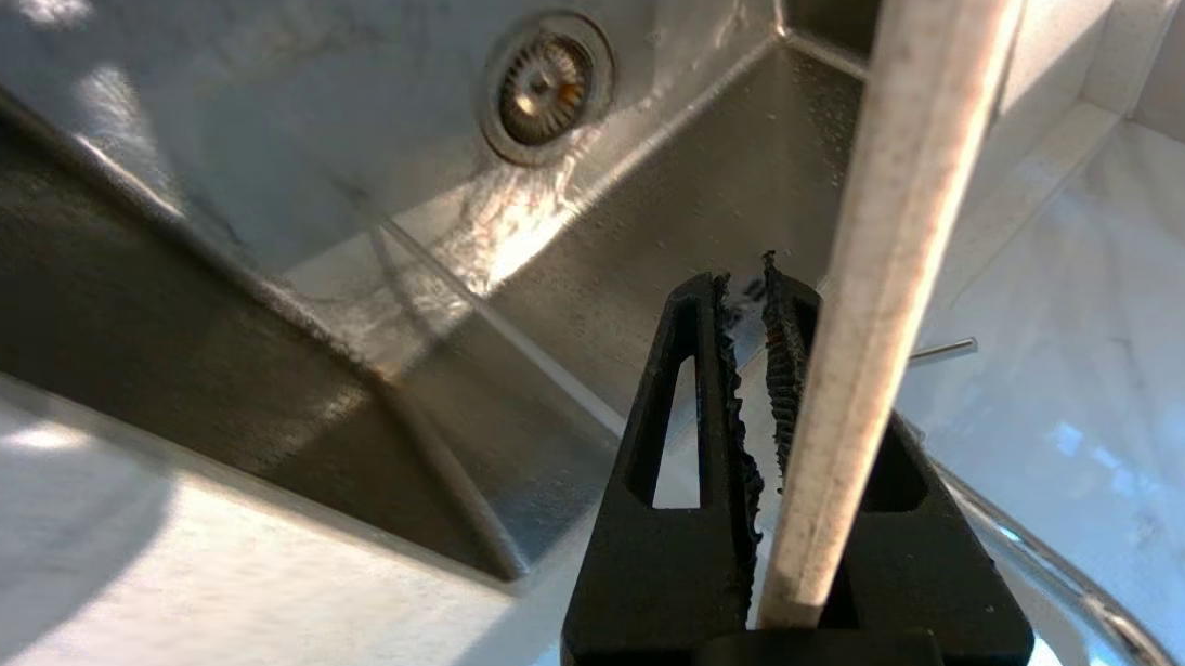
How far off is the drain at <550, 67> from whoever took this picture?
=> I'd say 50.0 cm.
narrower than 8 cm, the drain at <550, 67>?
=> no
